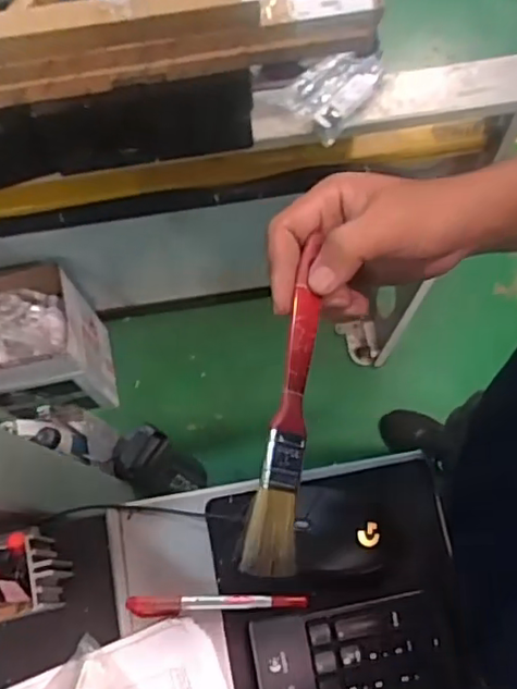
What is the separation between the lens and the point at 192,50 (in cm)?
86.3

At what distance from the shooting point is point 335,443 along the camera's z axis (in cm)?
167.5

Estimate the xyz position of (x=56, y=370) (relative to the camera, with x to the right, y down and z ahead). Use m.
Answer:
(-0.417, 0.056, 1.395)

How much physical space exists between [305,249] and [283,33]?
56.7 centimetres

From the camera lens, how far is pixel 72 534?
19.92 inches

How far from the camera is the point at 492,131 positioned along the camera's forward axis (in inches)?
45.27

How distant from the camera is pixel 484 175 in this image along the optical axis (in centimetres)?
42.8

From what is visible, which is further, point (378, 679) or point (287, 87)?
point (287, 87)

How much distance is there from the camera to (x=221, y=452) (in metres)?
1.531

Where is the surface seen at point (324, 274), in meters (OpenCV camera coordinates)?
(0.038, -0.039, 0.386)

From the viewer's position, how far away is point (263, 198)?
1.185m

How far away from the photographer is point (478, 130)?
1146mm

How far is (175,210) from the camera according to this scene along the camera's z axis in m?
1.184

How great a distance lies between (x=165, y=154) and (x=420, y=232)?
26.92 inches

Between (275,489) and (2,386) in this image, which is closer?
(275,489)

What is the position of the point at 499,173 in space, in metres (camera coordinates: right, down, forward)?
(0.154, -0.108, 0.430)

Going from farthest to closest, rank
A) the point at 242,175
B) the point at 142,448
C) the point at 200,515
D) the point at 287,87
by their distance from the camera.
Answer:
the point at 242,175, the point at 287,87, the point at 142,448, the point at 200,515

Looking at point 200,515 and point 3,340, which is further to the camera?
point 3,340

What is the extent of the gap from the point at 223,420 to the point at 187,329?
0.821ft

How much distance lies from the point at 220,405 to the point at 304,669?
123.0 cm

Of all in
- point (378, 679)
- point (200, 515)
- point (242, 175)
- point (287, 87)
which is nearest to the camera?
point (378, 679)

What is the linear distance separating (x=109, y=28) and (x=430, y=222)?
0.584 m

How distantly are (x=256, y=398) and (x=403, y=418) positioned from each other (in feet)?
1.205
